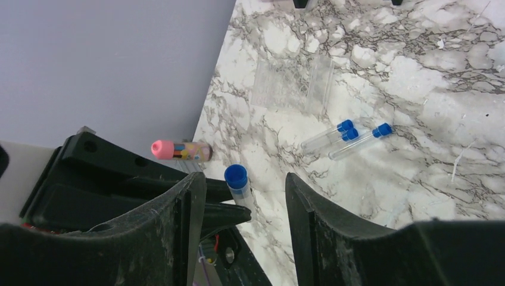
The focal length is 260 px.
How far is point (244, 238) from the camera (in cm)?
48.8
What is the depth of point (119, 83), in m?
0.598
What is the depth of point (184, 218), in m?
0.103
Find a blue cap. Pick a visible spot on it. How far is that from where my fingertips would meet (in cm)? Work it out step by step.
Where the fingertips would meet: at (244, 177), depth ≈ 14.9 cm
Blue cap: at (236, 172), depth ≈ 15.4 cm
Forward = object depth − fingertip depth = 15.4 − 14.9 = 0.5 cm
Right of the fingertips ≈ -0.5 cm
Down from the fingertips ≈ -0.2 cm
Total distance = √(forward² + right² + down²) = √(0.5² + (-0.5)² + (-0.2)²) = 0.7 cm
